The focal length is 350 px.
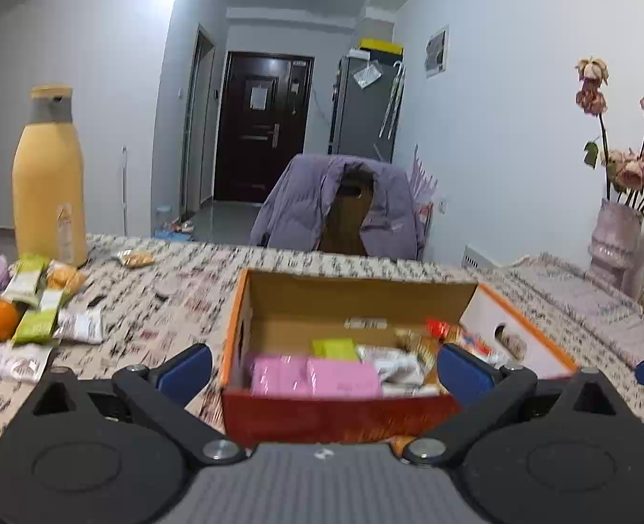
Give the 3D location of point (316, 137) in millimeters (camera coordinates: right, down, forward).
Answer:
(-83, -1687, 4608)

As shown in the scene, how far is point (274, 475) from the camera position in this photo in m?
0.05

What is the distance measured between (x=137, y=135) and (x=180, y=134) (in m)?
0.73

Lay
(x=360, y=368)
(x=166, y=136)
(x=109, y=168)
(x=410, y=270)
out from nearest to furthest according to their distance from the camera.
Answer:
(x=360, y=368)
(x=410, y=270)
(x=109, y=168)
(x=166, y=136)

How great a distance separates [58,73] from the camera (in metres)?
2.03

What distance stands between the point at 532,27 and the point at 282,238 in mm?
1370

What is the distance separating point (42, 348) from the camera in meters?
0.28

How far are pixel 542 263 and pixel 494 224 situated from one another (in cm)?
61.5

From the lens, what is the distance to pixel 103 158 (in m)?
2.36

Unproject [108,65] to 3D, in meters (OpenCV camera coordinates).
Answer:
(-1.694, -1.549, 2.110)

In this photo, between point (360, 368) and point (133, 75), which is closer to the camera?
point (360, 368)

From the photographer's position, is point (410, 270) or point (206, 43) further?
point (206, 43)

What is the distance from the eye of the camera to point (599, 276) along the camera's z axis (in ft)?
2.19

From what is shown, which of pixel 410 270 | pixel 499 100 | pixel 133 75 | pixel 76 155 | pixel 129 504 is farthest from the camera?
pixel 133 75

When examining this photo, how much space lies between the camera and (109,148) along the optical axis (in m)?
2.35

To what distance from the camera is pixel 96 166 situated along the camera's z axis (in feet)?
7.78

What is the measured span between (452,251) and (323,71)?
3.58m

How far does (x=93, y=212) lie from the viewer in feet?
8.15

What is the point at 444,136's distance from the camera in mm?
1994

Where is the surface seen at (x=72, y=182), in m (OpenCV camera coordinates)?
(-0.408, -0.130, 0.463)

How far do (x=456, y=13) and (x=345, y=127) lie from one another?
1462 millimetres

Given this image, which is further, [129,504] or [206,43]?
[206,43]

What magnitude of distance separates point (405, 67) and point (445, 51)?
0.91 meters
